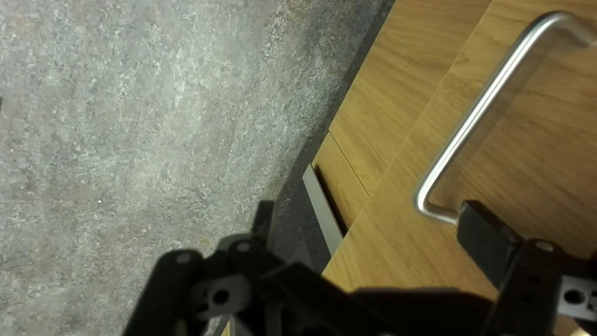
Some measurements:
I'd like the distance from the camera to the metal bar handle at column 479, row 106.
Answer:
~16.8 centimeters
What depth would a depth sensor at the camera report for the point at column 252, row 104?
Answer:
~89.4 centimeters
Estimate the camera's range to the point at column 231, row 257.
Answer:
~11.1 centimeters
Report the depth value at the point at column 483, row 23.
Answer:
~20.4 centimeters
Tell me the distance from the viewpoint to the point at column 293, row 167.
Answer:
~101.5 centimeters
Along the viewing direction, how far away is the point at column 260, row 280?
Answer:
~9.6 centimeters
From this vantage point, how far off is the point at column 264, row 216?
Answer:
~13.8 centimeters
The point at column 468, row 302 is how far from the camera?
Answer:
~9.2 centimeters
